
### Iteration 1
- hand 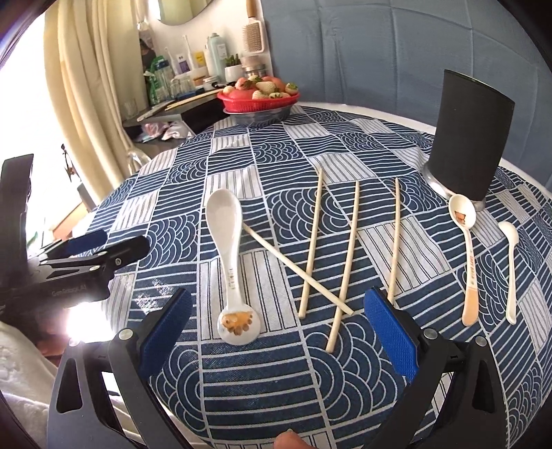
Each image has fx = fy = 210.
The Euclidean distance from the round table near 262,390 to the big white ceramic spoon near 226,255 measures 0.111 metres.
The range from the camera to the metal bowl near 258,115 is 0.372 metres.
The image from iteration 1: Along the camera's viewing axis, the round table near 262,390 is 0.105 metres out.

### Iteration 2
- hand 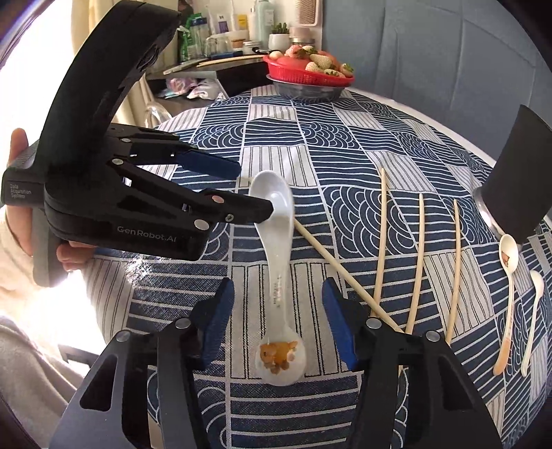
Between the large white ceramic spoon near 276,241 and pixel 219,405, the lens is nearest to pixel 219,405.
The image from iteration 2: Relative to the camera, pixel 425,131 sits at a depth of 0.305 metres.
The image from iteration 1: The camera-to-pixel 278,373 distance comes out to 0.112 metres.

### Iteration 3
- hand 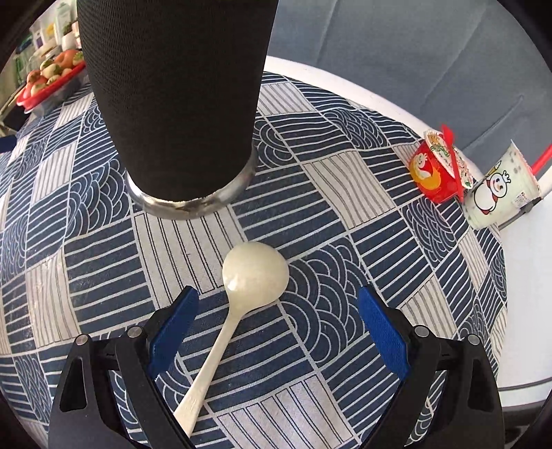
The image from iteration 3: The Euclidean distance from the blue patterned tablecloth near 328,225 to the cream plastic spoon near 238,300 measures 0.087 metres.
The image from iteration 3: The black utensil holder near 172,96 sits 0.068 metres from the camera.
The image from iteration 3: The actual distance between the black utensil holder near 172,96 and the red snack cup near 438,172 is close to 0.243 metres.
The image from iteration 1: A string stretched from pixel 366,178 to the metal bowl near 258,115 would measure 0.252 metres.
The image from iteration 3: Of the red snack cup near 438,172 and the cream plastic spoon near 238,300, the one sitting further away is the red snack cup.
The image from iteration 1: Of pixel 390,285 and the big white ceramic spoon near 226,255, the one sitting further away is the big white ceramic spoon near 226,255.
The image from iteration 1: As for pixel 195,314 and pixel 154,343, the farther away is pixel 195,314.
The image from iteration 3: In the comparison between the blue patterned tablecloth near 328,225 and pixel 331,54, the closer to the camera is the blue patterned tablecloth near 328,225.
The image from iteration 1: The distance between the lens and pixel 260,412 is 0.094 metres.
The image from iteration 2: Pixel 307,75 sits 0.269 metres from the camera.
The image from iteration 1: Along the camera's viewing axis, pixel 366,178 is 0.242 metres out.
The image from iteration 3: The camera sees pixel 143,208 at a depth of 0.136 metres.
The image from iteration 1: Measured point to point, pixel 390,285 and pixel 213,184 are 0.233 metres apart.
